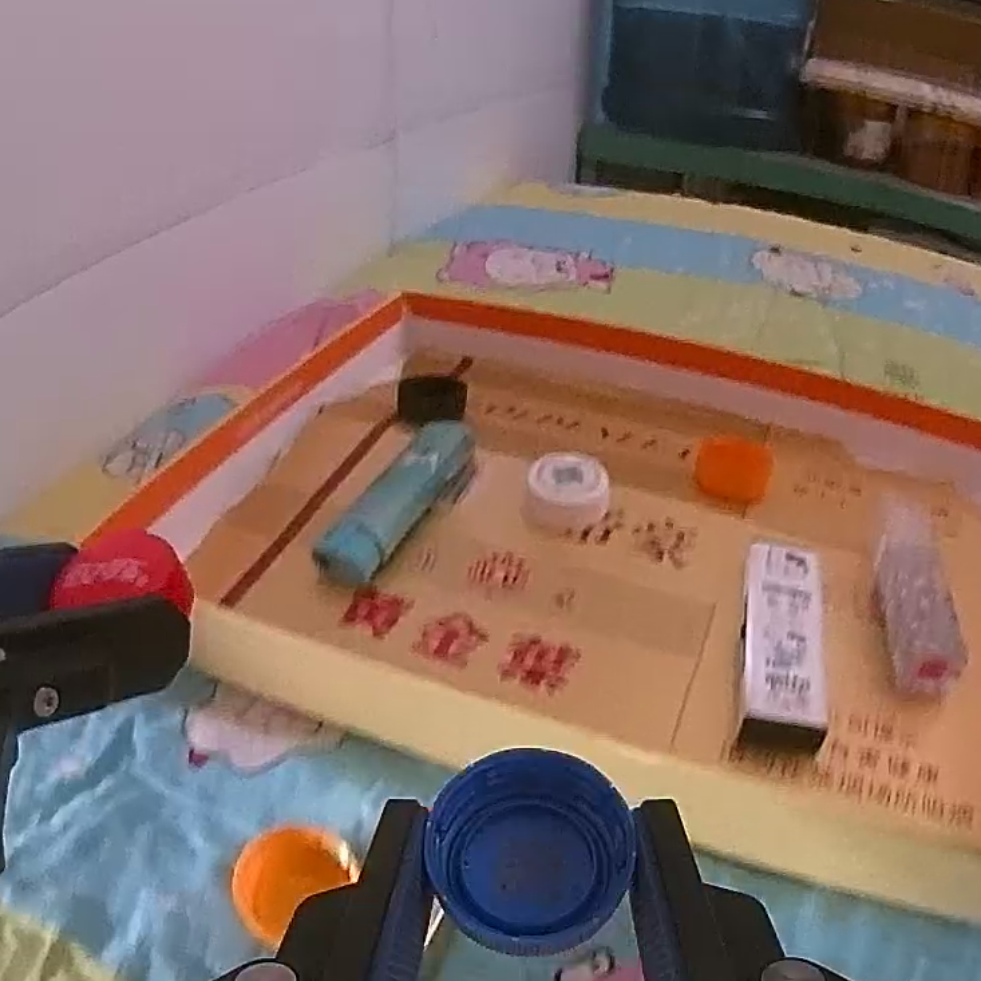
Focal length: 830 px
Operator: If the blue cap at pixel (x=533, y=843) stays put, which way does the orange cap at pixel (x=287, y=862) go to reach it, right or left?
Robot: right
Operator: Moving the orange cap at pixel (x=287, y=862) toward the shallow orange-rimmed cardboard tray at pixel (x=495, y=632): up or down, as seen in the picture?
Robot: up
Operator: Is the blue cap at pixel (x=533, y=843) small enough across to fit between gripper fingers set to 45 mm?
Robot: Yep
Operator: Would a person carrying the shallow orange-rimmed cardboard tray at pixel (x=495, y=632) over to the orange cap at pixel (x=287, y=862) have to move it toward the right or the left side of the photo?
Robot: left
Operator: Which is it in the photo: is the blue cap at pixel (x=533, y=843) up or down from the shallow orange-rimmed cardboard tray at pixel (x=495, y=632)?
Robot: down
